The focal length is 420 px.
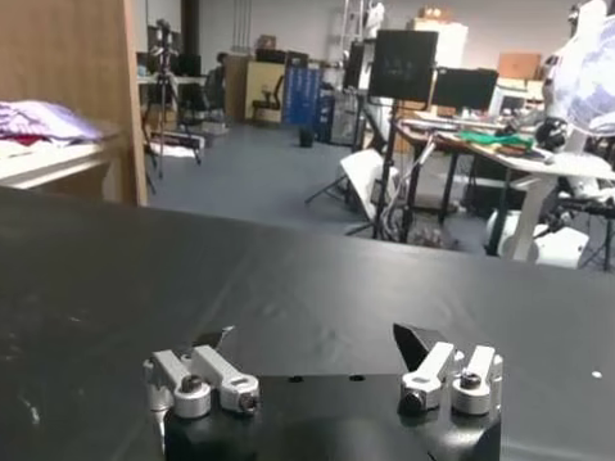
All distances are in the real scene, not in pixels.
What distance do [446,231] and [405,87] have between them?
1.371 m

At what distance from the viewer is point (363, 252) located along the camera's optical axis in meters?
0.576

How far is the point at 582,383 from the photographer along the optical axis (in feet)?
1.190

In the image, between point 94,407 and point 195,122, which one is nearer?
point 94,407

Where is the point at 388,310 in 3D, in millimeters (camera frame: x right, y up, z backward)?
(84, -83, -442)

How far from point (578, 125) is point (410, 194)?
0.911 metres

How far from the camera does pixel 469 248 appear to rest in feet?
9.330

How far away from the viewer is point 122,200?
1239mm

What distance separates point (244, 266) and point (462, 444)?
390 mm

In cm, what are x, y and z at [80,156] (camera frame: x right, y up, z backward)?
(-55.4, 18.1, -101.2)

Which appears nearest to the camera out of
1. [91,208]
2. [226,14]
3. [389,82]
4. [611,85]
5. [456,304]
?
[456,304]

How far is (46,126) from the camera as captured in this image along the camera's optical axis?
3.137 ft

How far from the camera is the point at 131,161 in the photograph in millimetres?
1130

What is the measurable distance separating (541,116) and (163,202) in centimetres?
260.9

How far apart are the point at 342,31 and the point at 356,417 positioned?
7.171m

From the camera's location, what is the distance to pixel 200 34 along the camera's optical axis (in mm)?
6507

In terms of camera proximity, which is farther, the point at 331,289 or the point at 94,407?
the point at 331,289

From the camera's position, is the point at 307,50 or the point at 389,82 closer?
the point at 389,82

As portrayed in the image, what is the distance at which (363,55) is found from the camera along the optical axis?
9.278ft

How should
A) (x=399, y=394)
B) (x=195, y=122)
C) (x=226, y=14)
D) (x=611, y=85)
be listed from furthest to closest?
1. (x=226, y=14)
2. (x=195, y=122)
3. (x=611, y=85)
4. (x=399, y=394)

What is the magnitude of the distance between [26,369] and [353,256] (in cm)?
37.7

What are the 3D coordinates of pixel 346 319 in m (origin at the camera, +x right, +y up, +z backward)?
(0.038, -0.087, -0.418)

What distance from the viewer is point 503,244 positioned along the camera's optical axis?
2.486 meters
